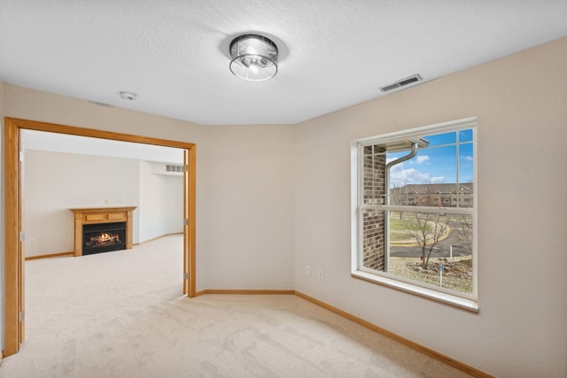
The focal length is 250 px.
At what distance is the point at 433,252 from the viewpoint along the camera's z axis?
2.37 meters

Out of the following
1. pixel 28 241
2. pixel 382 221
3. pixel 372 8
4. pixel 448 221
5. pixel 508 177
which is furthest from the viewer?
pixel 28 241

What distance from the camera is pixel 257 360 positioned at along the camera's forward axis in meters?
2.08

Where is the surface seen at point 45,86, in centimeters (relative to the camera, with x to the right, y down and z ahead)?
(-211, -91, 223)

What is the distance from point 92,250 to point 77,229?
60 cm

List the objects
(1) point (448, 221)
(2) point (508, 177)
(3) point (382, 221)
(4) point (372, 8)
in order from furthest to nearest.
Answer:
(3) point (382, 221) → (1) point (448, 221) → (2) point (508, 177) → (4) point (372, 8)

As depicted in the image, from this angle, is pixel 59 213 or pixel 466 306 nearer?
pixel 466 306

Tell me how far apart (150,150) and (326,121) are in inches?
172

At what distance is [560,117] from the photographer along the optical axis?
1.58m

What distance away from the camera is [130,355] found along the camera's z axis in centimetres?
214

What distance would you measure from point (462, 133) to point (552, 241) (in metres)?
0.97

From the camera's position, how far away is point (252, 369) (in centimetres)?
198

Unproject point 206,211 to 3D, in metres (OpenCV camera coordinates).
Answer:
(-1.06, 0.31, 3.49)

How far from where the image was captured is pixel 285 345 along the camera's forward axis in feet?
7.48

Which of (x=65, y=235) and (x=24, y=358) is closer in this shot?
(x=24, y=358)

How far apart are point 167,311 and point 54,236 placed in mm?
4570

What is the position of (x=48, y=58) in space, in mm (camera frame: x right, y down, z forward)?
(-1661, -920, 1778)

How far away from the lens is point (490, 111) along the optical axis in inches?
73.0

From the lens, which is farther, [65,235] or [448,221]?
[65,235]

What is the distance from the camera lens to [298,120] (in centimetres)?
332

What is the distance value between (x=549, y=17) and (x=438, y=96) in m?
0.77

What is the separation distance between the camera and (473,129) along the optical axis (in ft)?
6.69

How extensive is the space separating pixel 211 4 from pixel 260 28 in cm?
30
